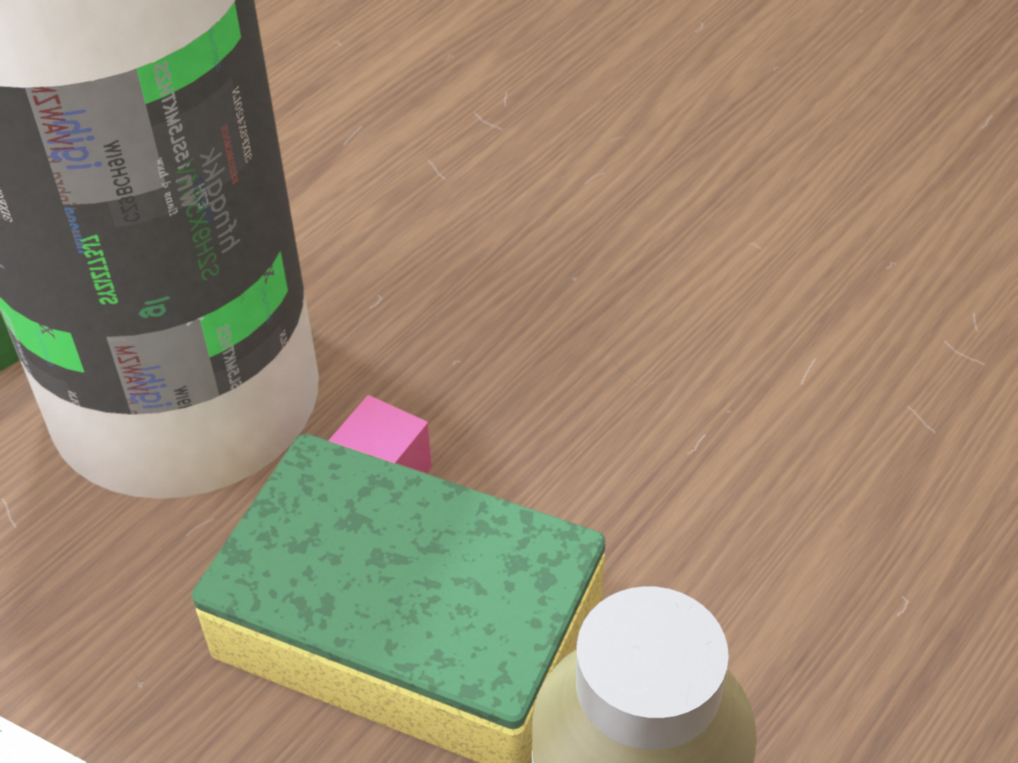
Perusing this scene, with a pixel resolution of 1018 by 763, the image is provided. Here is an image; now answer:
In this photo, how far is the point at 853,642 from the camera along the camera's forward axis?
40.8 cm

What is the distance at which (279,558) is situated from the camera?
39.2cm

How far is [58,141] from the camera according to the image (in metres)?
0.342

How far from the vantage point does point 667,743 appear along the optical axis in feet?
0.941

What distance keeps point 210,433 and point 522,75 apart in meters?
0.229

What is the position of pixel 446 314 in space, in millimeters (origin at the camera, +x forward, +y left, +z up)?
(496, 21, 23)

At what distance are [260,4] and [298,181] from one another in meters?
0.119

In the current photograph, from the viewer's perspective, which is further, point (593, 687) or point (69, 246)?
point (69, 246)

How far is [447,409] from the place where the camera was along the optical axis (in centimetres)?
46.8

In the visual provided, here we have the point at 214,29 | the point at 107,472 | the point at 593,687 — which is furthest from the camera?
the point at 107,472

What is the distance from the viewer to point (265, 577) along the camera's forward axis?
38.8 cm

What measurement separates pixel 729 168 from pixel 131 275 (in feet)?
0.828

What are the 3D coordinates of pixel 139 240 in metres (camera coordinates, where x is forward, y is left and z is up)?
(0.368, 0.094, 0.036)

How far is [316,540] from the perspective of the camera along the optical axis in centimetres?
39.6

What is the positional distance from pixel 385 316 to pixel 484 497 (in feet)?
0.369

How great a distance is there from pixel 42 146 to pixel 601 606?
0.560ft

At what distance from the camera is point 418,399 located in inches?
18.54

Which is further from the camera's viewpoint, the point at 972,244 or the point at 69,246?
the point at 972,244

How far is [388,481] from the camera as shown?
0.409 metres

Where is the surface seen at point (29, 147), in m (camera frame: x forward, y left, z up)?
(0.343, 0.113, 0.055)

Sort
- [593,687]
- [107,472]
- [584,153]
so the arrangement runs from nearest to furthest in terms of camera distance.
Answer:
[593,687], [107,472], [584,153]

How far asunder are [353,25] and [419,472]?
0.880ft

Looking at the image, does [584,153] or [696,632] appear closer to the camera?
[696,632]
